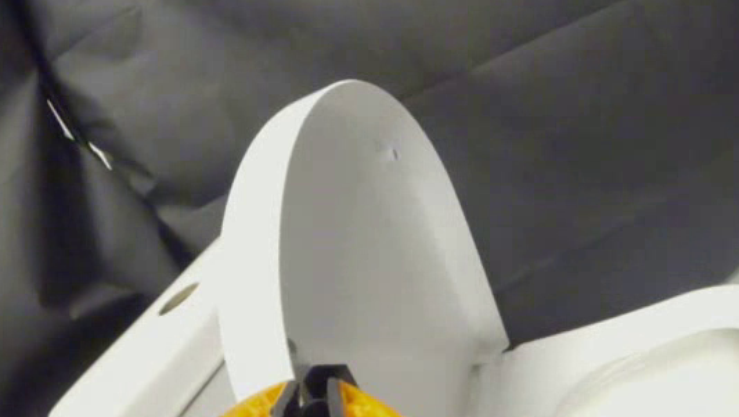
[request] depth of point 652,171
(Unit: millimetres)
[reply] 612 millimetres
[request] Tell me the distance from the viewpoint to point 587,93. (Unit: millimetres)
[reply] 573 millimetres
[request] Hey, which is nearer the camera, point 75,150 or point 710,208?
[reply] point 75,150
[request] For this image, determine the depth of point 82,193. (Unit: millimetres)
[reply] 518 millimetres
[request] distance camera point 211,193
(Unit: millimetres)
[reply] 636 millimetres
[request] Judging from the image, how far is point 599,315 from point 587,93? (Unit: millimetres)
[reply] 433 millimetres
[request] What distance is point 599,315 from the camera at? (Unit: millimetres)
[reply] 712 millimetres
